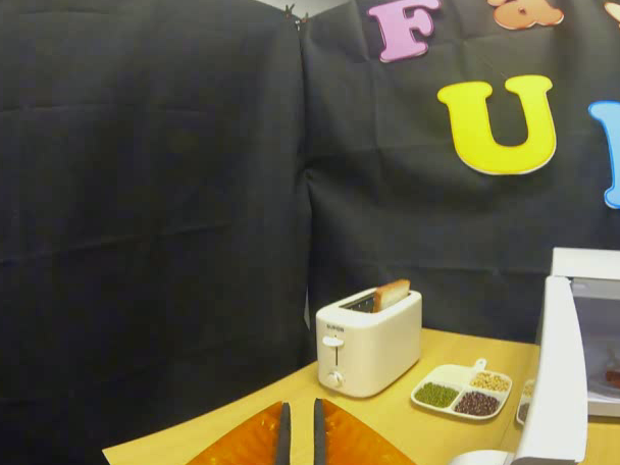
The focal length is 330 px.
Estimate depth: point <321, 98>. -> Around 103.2 cm.
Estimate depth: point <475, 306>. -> Around 75.4 cm.
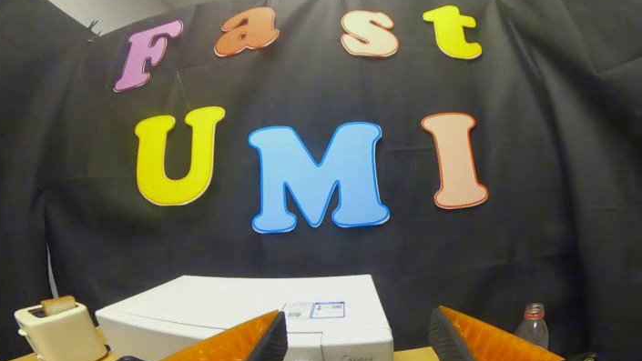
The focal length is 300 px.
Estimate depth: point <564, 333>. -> Around 47.5 cm.
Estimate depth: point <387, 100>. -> Around 74.9 cm.
